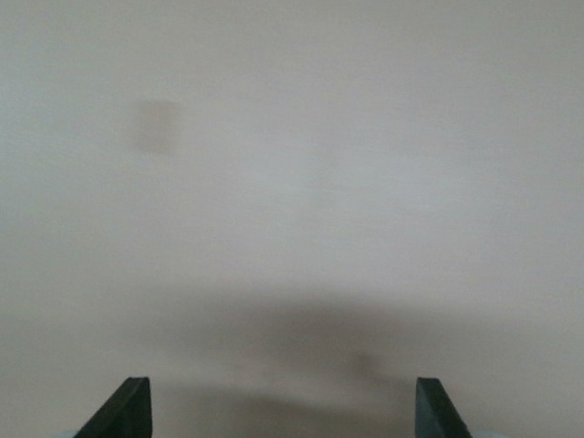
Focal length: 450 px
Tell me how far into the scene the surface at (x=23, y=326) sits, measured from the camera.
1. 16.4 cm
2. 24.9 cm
2. 24.9 cm
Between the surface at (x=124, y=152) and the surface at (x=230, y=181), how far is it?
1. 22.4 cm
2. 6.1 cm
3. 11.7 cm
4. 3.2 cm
2. 6.1 cm
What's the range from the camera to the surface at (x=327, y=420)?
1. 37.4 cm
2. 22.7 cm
2. 22.7 cm
